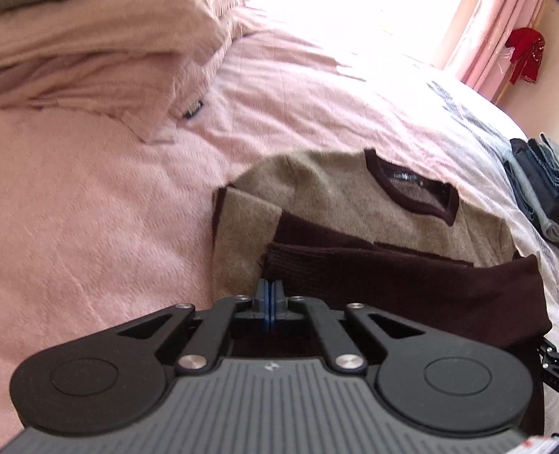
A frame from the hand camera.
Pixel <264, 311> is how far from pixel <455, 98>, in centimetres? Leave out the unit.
87.7

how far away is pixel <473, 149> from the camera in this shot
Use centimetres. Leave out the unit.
45.2

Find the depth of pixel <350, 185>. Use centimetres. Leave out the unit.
26.5

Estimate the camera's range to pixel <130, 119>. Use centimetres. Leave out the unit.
25.1

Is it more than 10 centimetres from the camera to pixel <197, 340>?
No

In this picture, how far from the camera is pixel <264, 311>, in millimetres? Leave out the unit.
104

